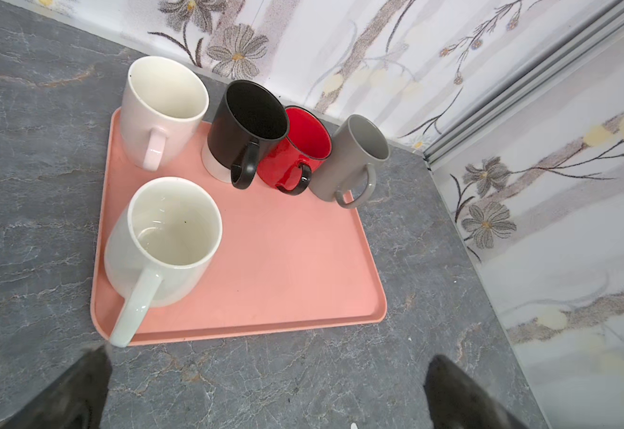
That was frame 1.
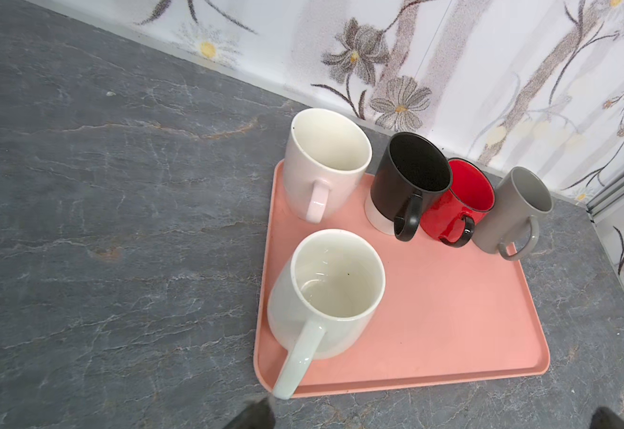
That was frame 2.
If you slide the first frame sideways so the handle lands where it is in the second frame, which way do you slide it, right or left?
right
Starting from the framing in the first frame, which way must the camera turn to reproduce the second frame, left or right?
left
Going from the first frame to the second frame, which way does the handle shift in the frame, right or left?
right
